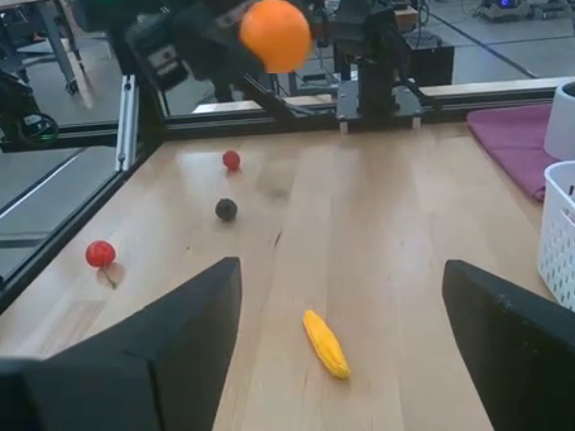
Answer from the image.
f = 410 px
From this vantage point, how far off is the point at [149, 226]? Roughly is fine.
Around 47 cm.
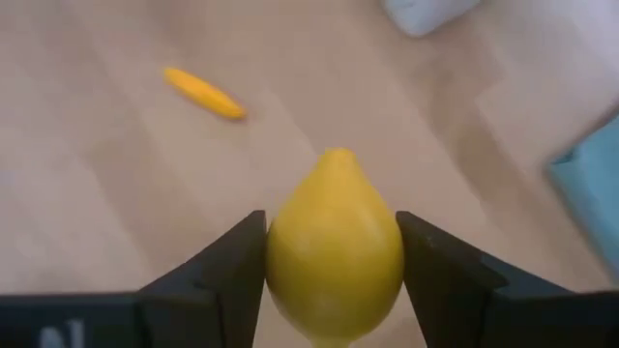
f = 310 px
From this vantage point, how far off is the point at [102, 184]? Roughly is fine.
Around 23 cm.
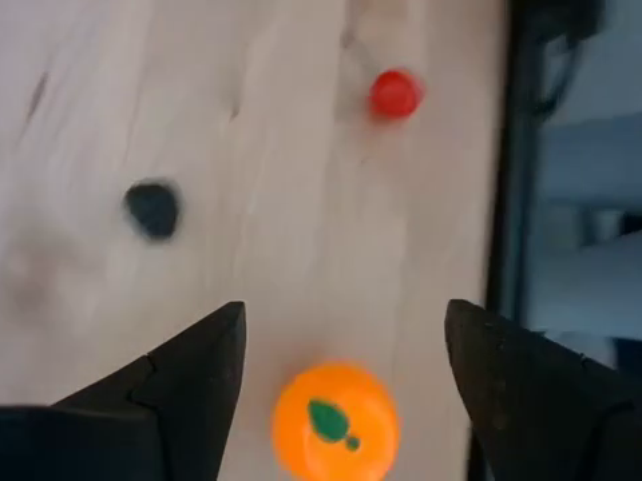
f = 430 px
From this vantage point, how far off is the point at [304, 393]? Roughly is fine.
Around 16 cm.
